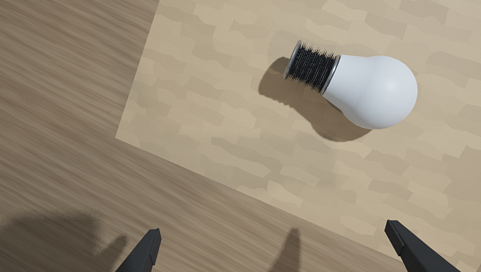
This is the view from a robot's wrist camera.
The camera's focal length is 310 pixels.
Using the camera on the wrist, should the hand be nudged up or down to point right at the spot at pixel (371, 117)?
Go up.
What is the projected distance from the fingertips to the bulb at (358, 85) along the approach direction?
Still 5.6 centimeters.
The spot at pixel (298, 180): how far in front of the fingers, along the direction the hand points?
6.9 centimeters ahead.
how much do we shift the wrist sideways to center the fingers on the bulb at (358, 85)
I'd say 5.0 centimeters right.
